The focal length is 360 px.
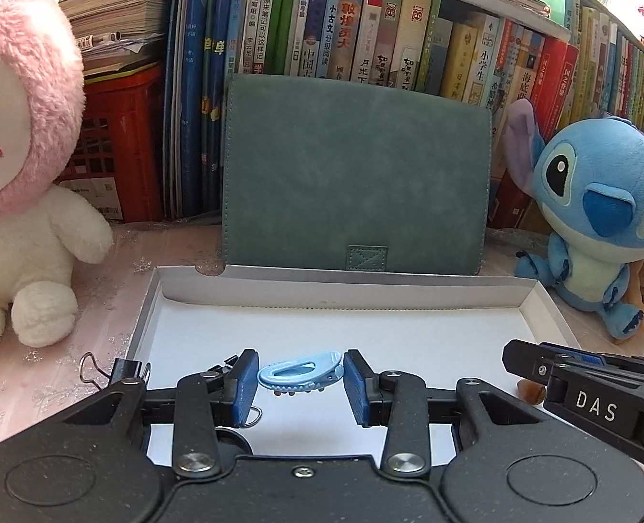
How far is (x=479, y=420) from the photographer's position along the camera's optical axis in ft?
0.237

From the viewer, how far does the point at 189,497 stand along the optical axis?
0.047 m

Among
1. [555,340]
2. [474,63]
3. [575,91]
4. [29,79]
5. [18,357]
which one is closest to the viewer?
[29,79]

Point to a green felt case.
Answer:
[353,175]

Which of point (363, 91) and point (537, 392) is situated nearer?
point (537, 392)

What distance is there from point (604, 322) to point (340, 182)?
31.3cm

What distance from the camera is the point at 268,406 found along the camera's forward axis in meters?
0.188

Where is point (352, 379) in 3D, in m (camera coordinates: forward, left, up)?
(0.120, -0.011, -0.041)

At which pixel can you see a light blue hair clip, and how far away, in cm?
(300,371), 14.9 cm

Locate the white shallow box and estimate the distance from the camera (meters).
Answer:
(344,296), 0.245 meters

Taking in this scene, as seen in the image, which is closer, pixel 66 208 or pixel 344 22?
pixel 66 208

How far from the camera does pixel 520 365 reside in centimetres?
17.2

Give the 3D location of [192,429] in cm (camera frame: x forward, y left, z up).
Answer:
(6.8, 2.8, -3.6)

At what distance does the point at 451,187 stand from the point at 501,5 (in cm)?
17.9

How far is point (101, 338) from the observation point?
0.645 ft

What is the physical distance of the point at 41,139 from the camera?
5.34 inches

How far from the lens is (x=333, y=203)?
256mm

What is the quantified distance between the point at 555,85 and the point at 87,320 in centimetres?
43.9

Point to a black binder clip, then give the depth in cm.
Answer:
[117,369], 15.2 cm

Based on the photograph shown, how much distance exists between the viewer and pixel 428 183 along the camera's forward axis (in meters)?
0.265

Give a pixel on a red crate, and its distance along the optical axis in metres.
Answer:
(123, 137), 0.235 metres

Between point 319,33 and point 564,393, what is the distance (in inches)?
11.23
